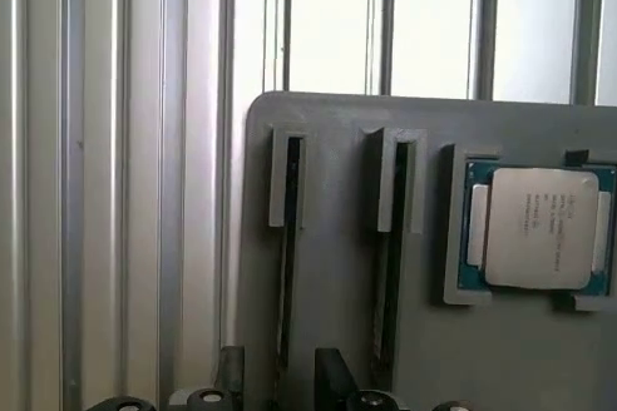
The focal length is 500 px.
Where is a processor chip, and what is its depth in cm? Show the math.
Pixel: (542, 213)
Opposite edges: (537, 289), (545, 170)
Size in pixels = sqrt((545 - 537)^2 + (289 - 170)^2) = 119 px
Physical size ≈ 4.2 cm
Depth = focal length * physical size / size in pixels = 500 * 4.2 / 119 = 17.6 cm
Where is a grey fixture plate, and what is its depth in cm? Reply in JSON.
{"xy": [547, 364], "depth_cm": 18.7}
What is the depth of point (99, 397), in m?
0.20
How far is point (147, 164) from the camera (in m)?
0.20
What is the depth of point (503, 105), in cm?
18.3
